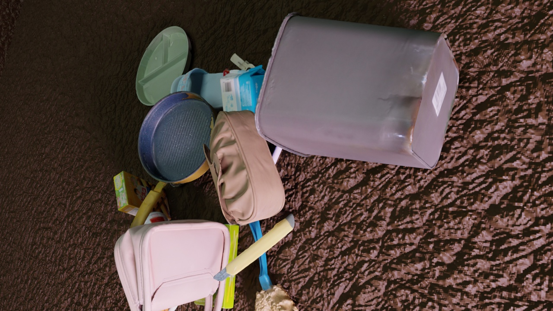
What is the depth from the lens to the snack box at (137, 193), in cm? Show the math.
Edge pixels: (115, 195), (165, 196)
True size across the line of sight ≈ 11.3 cm
Size in the image = √((165 − 115)² + (196 − 195)²) = 50 px
Focal length ≈ 400 px
Distance = focal length × true size / size in the image = 400 × 11.3 / 50 = 90.4 cm
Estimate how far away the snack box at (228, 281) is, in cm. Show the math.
Edge pixels: (233, 224), (221, 308)
True size across the line of sight ≈ 16.6 cm
Size in the image = √((233 − 221)² + (308 − 224)²) = 85 px
Distance = focal length × true size / size in the image = 400 × 16.6 / 85 = 78.1 cm
